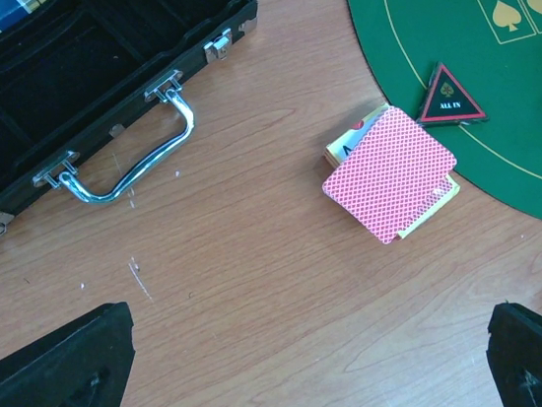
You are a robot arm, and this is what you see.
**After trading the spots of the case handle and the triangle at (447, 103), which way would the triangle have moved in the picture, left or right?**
Left

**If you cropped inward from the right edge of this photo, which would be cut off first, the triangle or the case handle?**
The triangle

